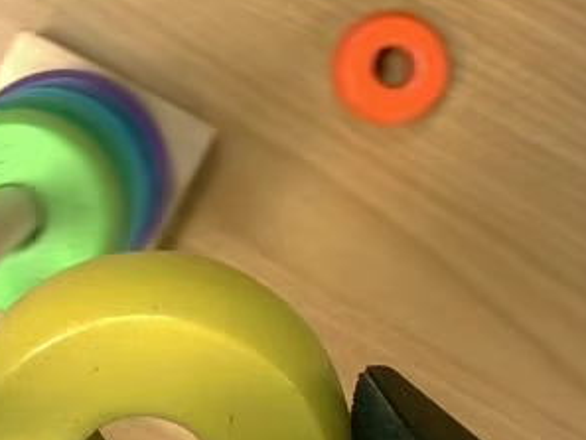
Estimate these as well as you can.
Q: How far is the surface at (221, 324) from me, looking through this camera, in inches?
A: 3.5 inches
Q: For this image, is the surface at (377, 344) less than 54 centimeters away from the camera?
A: Yes
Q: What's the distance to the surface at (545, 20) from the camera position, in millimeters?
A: 318 millimeters
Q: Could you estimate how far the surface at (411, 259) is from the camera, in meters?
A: 0.325 meters
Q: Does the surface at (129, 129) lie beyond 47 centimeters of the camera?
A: No
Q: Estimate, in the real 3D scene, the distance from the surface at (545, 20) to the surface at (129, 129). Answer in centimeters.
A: 17.6 centimeters
